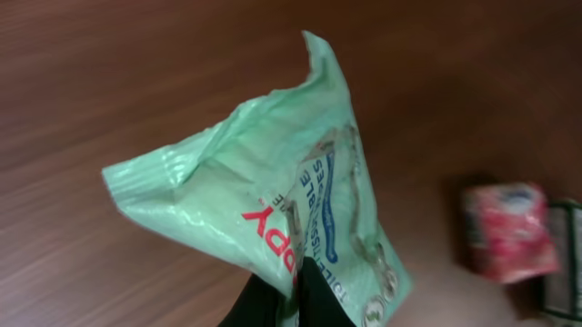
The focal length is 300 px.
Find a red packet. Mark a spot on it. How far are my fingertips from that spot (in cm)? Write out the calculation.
Where the fingertips would meet: at (287, 270), depth ≈ 9.5 cm
Red packet: at (514, 253), depth ≈ 22.0 cm
Ahead = object depth − fingertip depth = 22.0 − 9.5 = 12.5 cm
Right of the fingertips ≈ 17.0 cm
Down from the fingertips ≈ 3.4 cm
Total distance = √(ahead² + right² + down²) = √(12.5² + 17.0² + 3.4²) = 21.4 cm
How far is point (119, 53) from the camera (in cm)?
20.9
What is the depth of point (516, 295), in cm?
25.0
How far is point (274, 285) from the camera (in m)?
0.07
